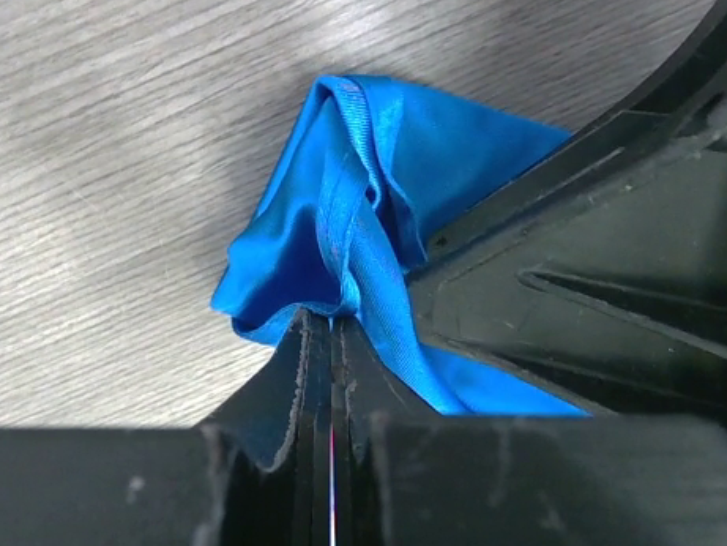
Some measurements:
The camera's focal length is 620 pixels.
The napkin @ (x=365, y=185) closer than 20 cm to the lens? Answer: yep
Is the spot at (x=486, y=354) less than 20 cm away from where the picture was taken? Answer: yep
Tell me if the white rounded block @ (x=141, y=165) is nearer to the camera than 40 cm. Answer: I can't find the white rounded block in this picture.
